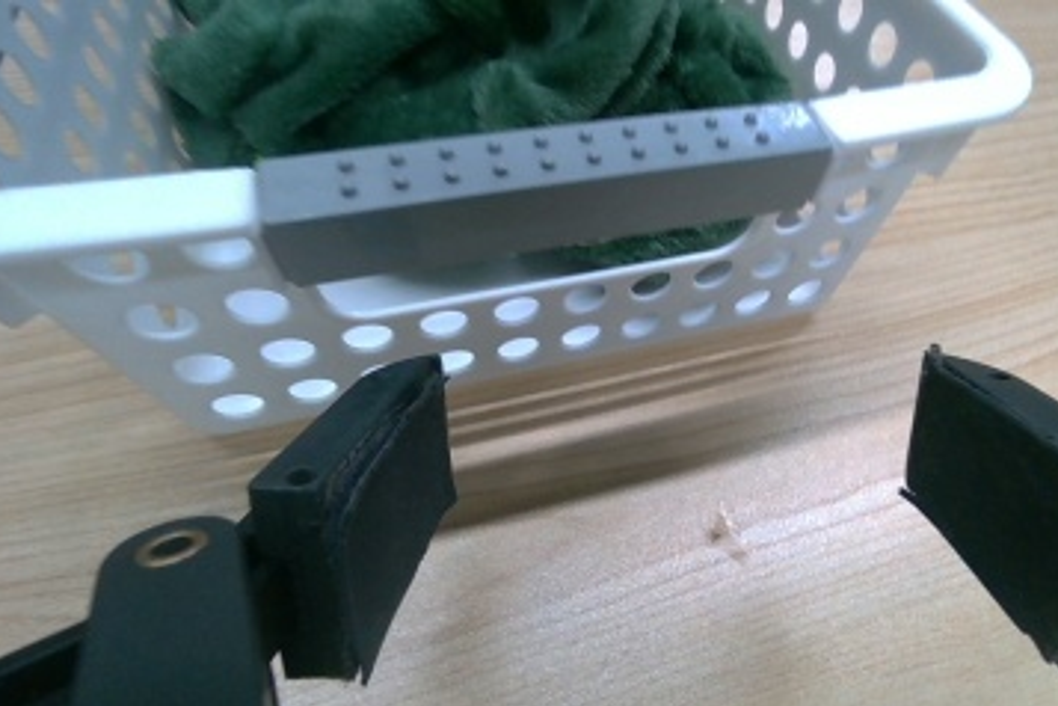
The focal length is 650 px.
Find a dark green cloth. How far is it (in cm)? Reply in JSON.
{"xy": [457, 57], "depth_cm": 15.0}
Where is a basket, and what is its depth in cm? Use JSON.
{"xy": [164, 209], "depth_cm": 7.7}
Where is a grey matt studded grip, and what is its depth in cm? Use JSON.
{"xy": [549, 185], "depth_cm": 8.6}
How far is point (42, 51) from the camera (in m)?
0.116
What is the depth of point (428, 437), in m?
0.089
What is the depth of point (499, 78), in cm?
14.3
